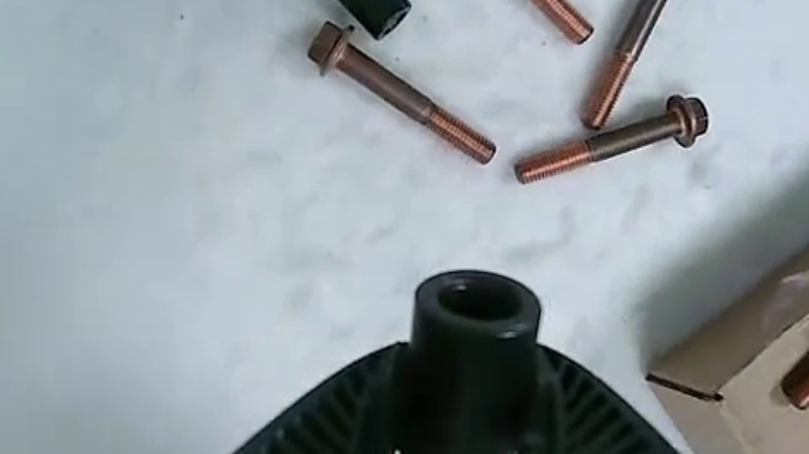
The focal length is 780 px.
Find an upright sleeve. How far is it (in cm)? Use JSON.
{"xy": [469, 418], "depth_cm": 11.8}
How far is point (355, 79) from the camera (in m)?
0.266
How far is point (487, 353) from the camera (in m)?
0.113
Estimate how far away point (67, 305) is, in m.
0.252
